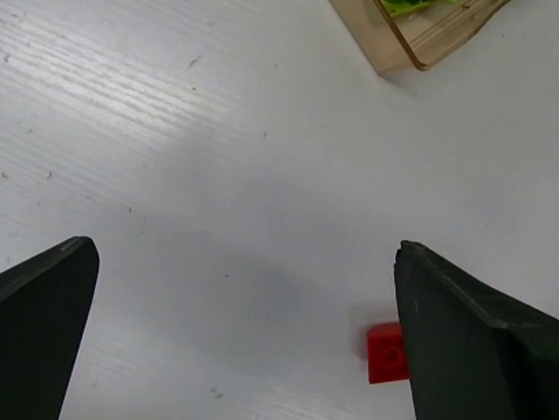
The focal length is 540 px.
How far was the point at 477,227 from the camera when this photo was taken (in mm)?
368

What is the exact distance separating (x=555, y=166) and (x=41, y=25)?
0.343 m

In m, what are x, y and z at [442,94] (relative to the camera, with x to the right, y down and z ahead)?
(0.106, -0.076, 0.353)

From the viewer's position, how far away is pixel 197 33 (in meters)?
0.322

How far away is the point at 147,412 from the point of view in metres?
0.346

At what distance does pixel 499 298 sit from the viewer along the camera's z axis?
101mm

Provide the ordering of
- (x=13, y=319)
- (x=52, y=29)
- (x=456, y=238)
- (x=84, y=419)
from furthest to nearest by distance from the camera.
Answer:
(x=456, y=238), (x=84, y=419), (x=52, y=29), (x=13, y=319)

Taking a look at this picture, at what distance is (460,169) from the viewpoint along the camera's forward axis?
36.1 centimetres

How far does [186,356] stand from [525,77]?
0.289m

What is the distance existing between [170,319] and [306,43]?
0.193m

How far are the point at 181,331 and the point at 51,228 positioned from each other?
103 millimetres

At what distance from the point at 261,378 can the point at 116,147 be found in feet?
0.574

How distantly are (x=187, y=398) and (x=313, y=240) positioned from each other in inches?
5.15

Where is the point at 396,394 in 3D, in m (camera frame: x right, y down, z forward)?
(0.079, 0.126, 0.374)

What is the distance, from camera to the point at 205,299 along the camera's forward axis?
0.343m

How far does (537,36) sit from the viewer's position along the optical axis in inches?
14.16

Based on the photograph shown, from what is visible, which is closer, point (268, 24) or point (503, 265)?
point (268, 24)

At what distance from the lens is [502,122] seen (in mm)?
363

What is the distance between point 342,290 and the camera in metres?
0.358

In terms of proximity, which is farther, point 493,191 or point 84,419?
point 493,191

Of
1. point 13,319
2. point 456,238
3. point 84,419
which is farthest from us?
point 456,238

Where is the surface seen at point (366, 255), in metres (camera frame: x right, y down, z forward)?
(0.056, 0.030, 0.357)

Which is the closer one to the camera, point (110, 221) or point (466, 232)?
point (110, 221)
